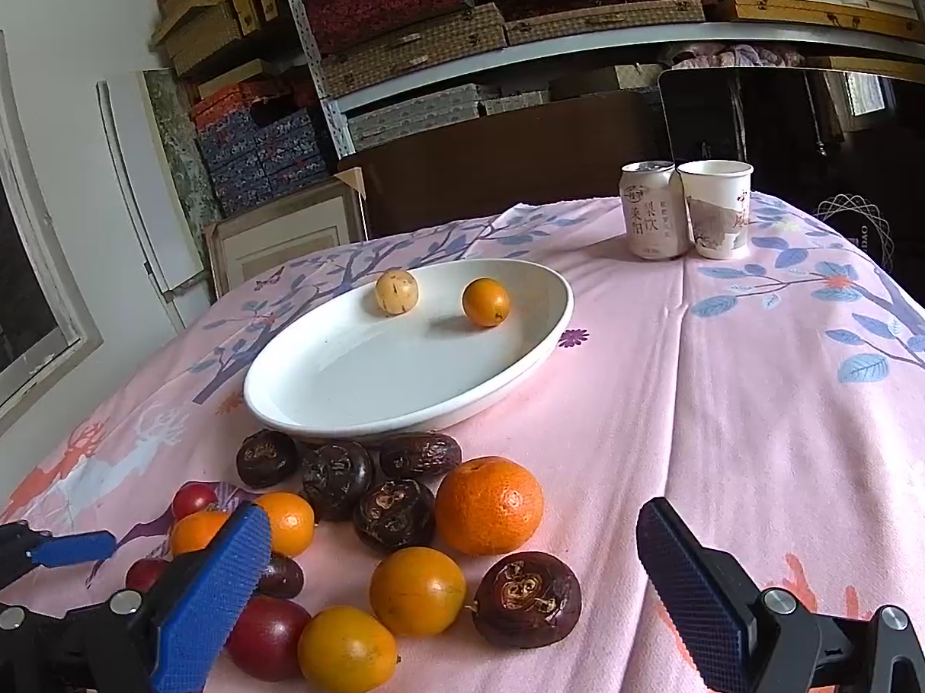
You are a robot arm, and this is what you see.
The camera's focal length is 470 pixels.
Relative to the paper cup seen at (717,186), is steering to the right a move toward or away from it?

toward

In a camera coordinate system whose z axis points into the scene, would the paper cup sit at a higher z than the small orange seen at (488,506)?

yes

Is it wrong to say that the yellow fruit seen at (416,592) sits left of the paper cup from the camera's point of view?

no

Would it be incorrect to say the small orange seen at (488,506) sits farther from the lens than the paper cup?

yes

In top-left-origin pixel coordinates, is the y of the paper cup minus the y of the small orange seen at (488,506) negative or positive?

negative

